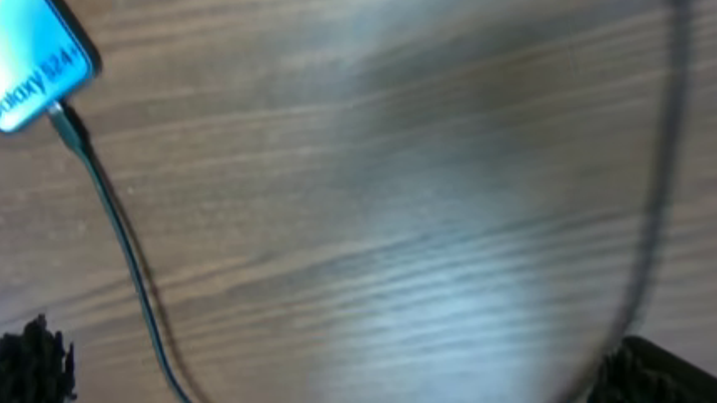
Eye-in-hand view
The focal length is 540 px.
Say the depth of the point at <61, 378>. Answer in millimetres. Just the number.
92
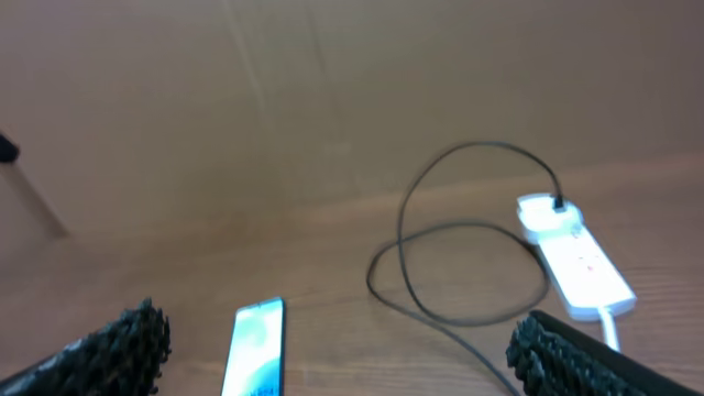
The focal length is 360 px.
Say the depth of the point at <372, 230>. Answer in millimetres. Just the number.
626
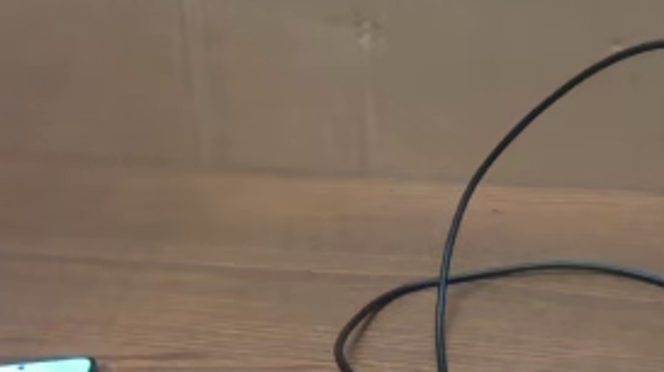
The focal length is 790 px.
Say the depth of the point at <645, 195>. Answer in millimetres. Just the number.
587
